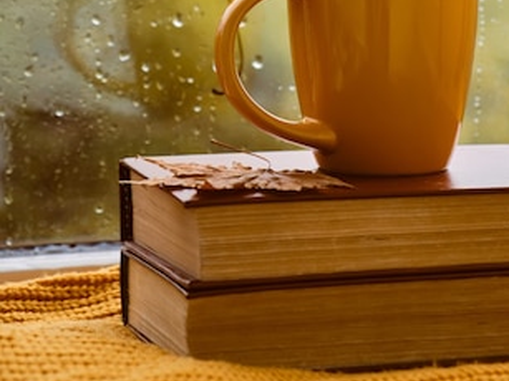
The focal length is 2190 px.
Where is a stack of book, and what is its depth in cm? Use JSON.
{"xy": [390, 259], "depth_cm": 87.1}
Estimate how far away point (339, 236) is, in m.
0.866
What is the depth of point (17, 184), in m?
1.262
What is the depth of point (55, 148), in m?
1.271
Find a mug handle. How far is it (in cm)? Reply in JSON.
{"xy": [232, 77], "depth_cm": 92.7}
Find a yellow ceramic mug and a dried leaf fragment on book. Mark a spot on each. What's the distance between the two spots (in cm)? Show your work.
Yellow ceramic mug: pixel (368, 47), depth ≈ 91.8 cm
Dried leaf fragment on book: pixel (237, 178), depth ≈ 88.5 cm
Gap across the image ≈ 7.4 cm
Depth gap = 91.8 - 88.5 = 3.3 cm
Distance = √(gap across the image² + depth gap²) = √(7.4² + 3.3²) = 8.1 cm
